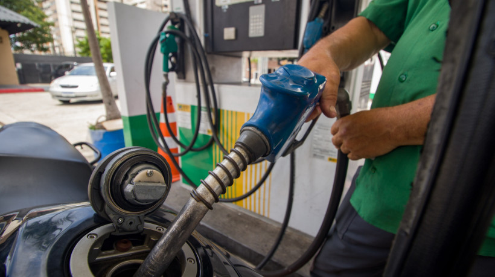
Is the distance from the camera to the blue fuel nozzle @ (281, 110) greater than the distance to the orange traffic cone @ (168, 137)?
no

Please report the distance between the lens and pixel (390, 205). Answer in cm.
about 80cm

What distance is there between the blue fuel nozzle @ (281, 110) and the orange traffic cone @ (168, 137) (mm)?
about 1824mm

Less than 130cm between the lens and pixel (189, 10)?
no

